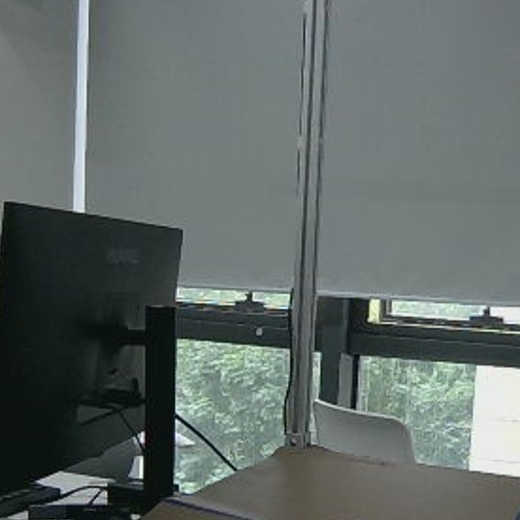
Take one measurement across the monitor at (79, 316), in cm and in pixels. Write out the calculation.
Physical size ≈ 31.8 cm
Opposite edges: (74, 467), (84, 213)
Apparent size = √((84 - 74)² + (467 - 213)²) = 254 px
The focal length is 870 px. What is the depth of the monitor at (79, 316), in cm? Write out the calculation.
Distance = focal length × physical size / apparent size = 870 × 31.8 / 254 = 108.9 cm
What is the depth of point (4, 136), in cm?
251.6
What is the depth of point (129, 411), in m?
1.228
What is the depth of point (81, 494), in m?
1.360
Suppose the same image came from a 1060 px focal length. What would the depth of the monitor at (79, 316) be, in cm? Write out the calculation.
Distance = focal length × physical size / apparent size = 1060 × 31.8 / 254 = 132.7 cm
